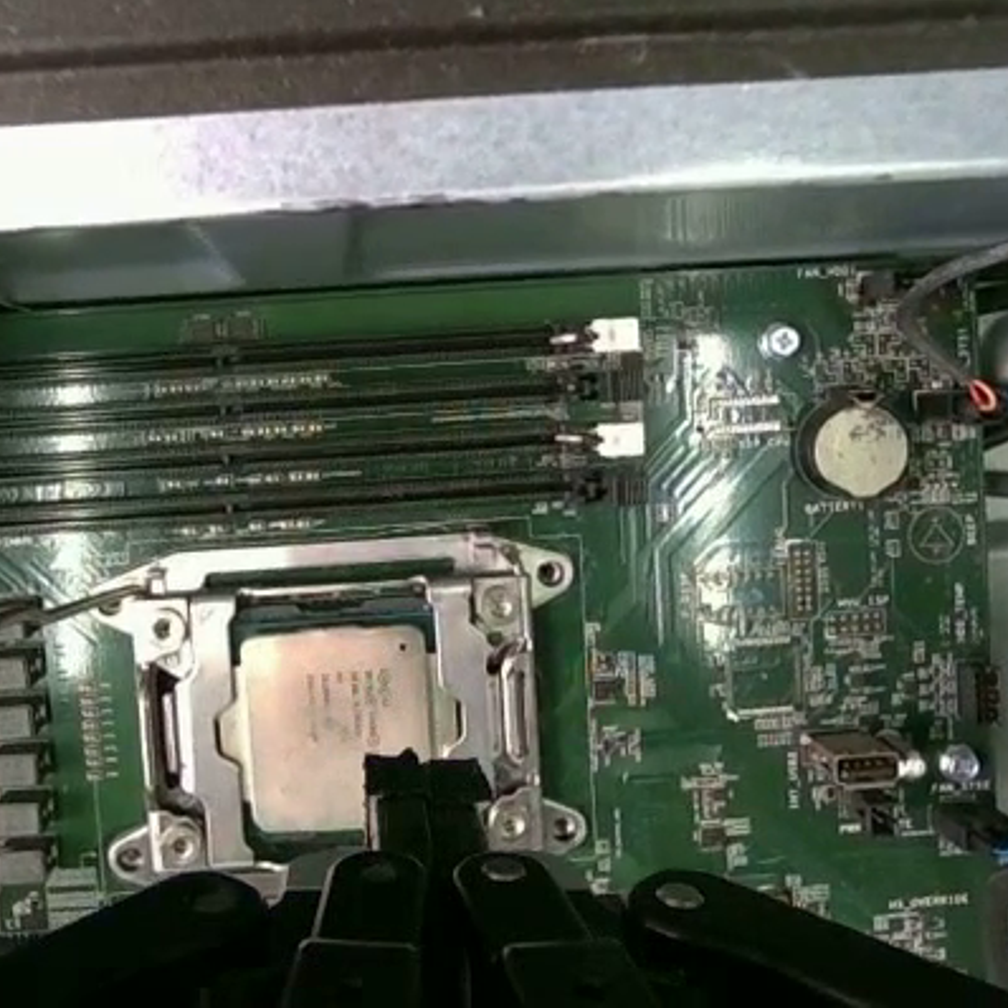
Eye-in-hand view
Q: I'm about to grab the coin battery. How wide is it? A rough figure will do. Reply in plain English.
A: Around 0.02 metres across.
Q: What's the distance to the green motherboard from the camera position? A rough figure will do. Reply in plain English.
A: The camera is 0.22 metres from the green motherboard.
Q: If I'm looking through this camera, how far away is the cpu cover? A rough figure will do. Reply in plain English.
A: About 0.21 metres.
